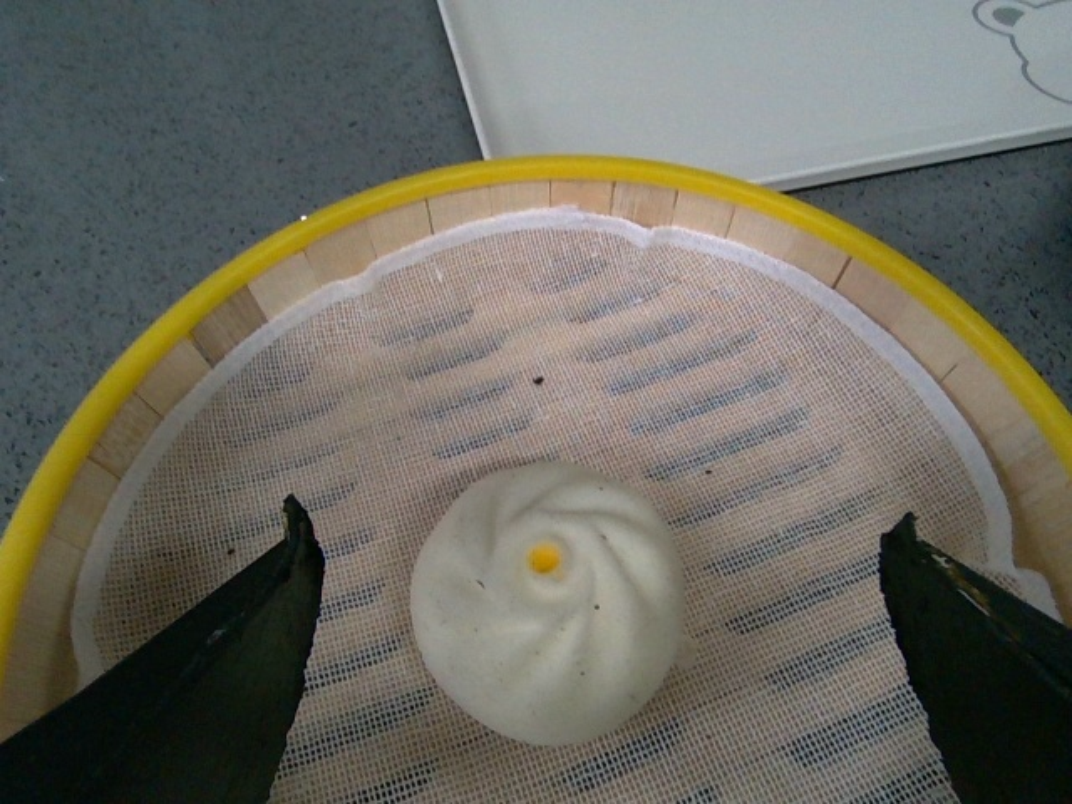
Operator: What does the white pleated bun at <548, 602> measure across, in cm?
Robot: Maybe 5.5 cm.
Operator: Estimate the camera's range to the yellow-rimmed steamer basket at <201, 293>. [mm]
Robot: It's 158 mm away.
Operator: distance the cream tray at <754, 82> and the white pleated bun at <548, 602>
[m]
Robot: Approximately 0.280 m.
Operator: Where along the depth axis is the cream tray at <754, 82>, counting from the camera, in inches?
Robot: Maybe 12.0 in.
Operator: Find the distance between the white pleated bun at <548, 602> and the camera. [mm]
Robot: The camera is 122 mm from the white pleated bun at <548, 602>.
